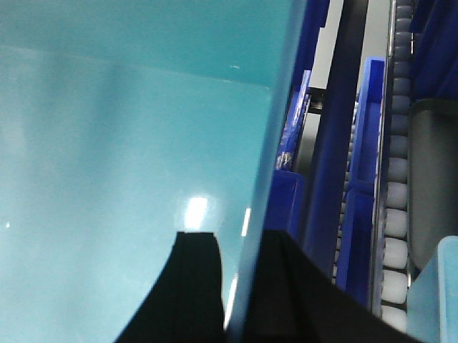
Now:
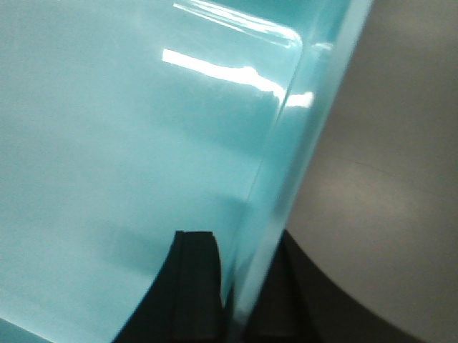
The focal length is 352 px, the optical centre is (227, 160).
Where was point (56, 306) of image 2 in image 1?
[93, 226]
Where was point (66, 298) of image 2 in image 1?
[103, 217]
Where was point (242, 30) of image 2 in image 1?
out of view
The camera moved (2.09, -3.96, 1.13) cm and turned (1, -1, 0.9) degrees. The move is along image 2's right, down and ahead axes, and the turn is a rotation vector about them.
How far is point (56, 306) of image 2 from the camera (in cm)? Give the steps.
Match in image 1: (93, 226)
Lens distortion: small
Corrected for the turn = (93, 226) rotated by (-1, 1, -0.9) degrees = (101, 234)
Shift in y = 234 − 306 = -72 px
Pixels from centre = 234 − 160 = 74 px
Depth = (focal length × move down − pixels from centre × move ahead) / shift = (352 × (-3.96) − 74 × 1.13) / (-72) = (-1393.92 − 83.62) / (-72) = -1477.54 / (-72) = 20.5 cm
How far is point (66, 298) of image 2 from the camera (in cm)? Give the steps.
Match in image 1: (103, 217)
Lens distortion: small
Corrected for the turn = (103, 217) rotated by (-1, 1, -0.9) degrees = (110, 225)
Shift in y = 225 − 298 = -73 px
Pixels from centre = 225 − 160 = 65 px
Depth = (focal length × move down − pixels from centre × move ahead) / shift = (352 × (-3.96) − 65 × 1.13) / (-73) = (-1393.92 − 73.45) / (-73) = -1467.37 / (-73) = 20.1 cm
